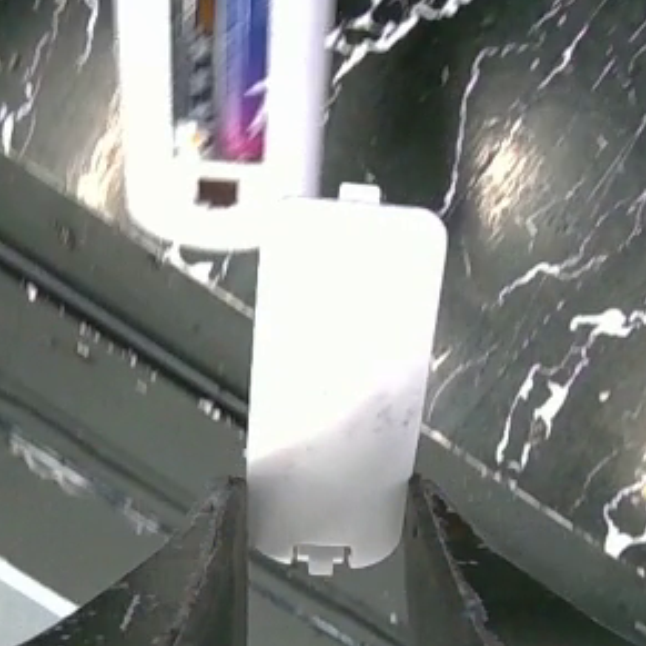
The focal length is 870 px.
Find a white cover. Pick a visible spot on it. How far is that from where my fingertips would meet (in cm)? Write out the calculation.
Where the fingertips would meet: at (340, 500), depth ≈ 14.9 cm
White cover: at (342, 336), depth ≈ 13.3 cm
Forward = object depth - fingertip depth = 13.3 - 14.9 = -1.6 cm
Right of the fingertips ≈ 0.1 cm
Down from the fingertips ≈ -2.7 cm
Distance = sqrt(forward^2 + right^2 + down^2) = sqrt((-1.6)^2 + 0.1^2 + (-2.7)^2) = 3.1 cm
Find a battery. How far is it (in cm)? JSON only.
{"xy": [236, 45], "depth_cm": 18.1}
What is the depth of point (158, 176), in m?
0.196
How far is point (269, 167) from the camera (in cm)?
19.5
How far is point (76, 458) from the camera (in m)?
0.378
